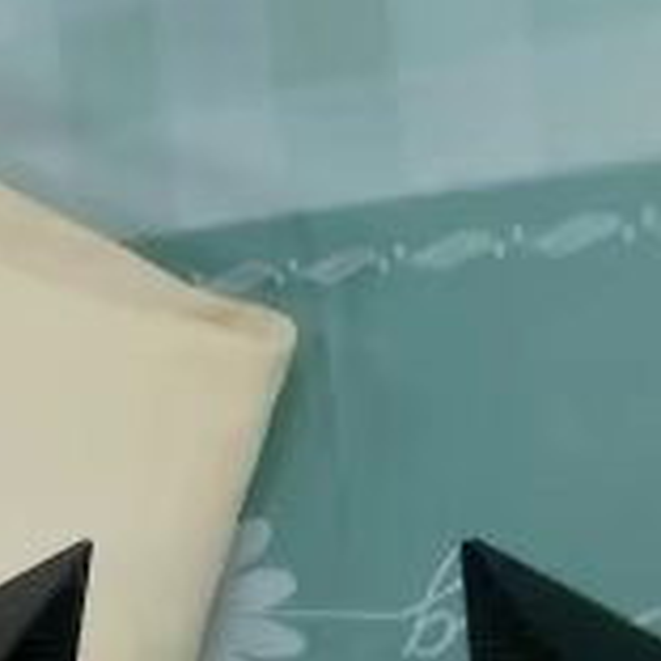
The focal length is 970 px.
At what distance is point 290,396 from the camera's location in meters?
0.322

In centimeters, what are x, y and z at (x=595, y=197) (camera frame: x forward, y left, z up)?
(28.7, -7.6, 3.8)

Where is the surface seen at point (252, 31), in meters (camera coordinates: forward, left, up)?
(0.326, 0.026, 0.099)

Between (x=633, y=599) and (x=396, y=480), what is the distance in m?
0.077

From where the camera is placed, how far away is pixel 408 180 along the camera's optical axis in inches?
12.10

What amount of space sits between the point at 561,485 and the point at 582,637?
0.478 ft

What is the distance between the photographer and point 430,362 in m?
0.304

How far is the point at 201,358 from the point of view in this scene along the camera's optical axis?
307mm

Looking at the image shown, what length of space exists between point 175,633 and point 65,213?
156mm

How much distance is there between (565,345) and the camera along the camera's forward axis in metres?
0.288

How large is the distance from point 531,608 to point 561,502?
0.440 feet

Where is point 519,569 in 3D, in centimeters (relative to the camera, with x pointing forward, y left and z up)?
(17.8, -3.4, -4.4)

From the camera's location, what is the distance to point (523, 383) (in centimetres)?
29.3

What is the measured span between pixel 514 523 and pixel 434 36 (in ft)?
0.492

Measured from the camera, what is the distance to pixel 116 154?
1.136ft

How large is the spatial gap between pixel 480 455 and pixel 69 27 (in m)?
0.210

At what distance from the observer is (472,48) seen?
0.300m

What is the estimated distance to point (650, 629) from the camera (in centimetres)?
27.8
